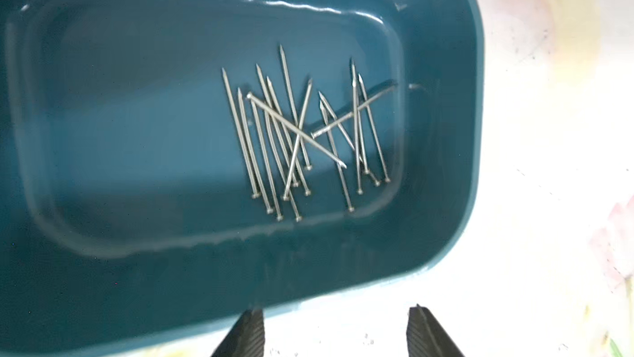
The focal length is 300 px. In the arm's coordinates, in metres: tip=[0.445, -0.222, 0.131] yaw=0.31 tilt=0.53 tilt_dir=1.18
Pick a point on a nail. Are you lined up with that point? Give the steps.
Nail: at (256, 194)
Going straight down, the gripper lands at: (277, 226)
Error right in the image ≈ -0.013 m
Error up in the image ≈ 0.021 m
Image right, in the arm's axes = (cos(yaw), sin(yaw)) = (cos(0.31), sin(0.31)) = (0.952, 0.305)
Image up, in the arm's axes = (-sin(yaw), cos(yaw)) = (-0.305, 0.952)
Move = error right × image right + error up × image up = -0.013 × (0.952, 0.305) + 0.021 × (-0.305, 0.952) = (-0.019, 0.016) m
New position = tip + move = (0.445, -0.222) + (-0.019, 0.016) = (0.426, -0.206) m
Distance to move = √((-0.019)² + 0.016²) = 0.025 m
Lined up (within 0.02 m)? 0.025 ≥ 0.02, so no
